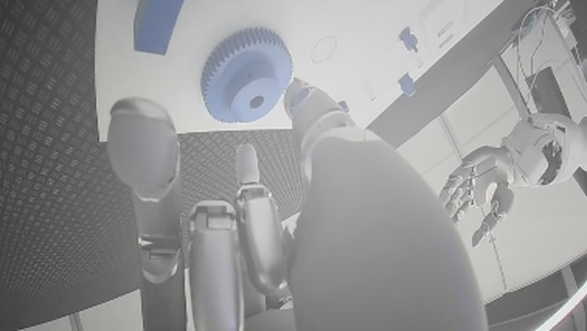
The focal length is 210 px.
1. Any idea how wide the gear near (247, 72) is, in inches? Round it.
roughly 2 inches
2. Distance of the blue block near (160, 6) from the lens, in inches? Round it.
roughly 2 inches
